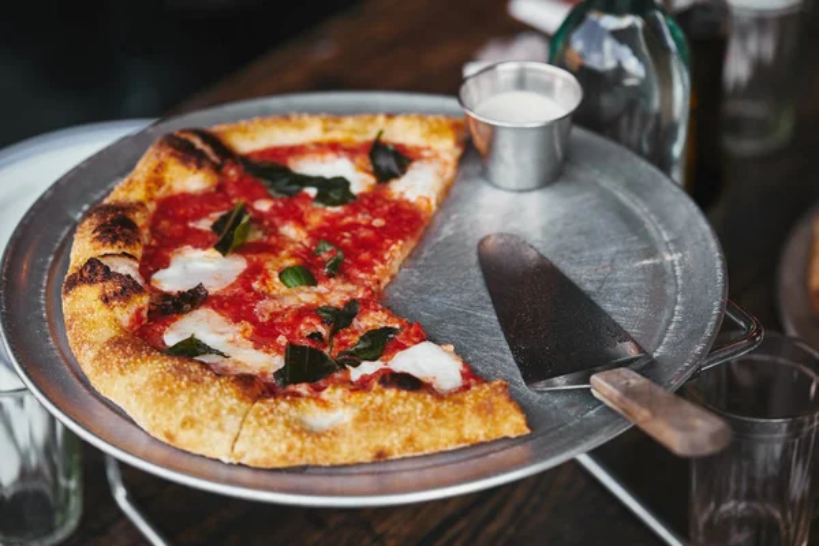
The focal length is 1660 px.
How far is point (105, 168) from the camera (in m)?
0.957
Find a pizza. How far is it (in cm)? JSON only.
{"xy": [276, 295], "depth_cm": 86.5}
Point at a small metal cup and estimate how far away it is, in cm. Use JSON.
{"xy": [520, 139], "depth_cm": 92.4}
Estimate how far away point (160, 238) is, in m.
0.905
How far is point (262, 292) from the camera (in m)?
0.864
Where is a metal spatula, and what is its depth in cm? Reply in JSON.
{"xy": [584, 348], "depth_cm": 80.6}
